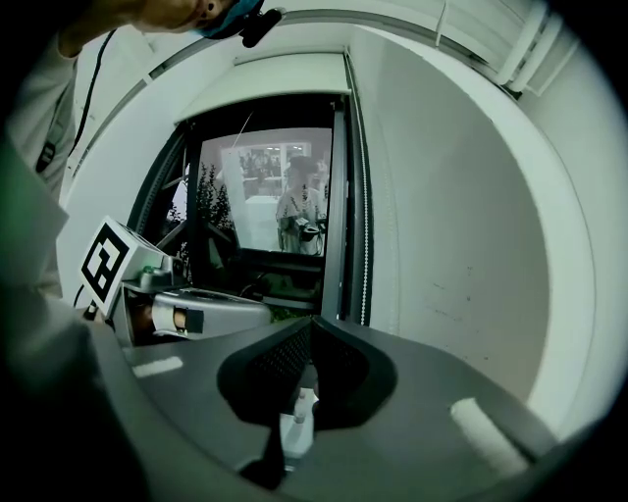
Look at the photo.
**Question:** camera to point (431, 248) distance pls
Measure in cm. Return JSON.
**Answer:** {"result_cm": 10}

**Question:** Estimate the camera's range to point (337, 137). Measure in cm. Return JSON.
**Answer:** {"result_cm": 36}

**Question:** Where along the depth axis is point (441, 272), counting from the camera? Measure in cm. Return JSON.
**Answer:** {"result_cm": 9}

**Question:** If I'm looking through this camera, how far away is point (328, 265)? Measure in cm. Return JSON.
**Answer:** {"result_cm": 29}

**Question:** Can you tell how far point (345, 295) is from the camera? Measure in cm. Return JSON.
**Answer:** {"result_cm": 28}

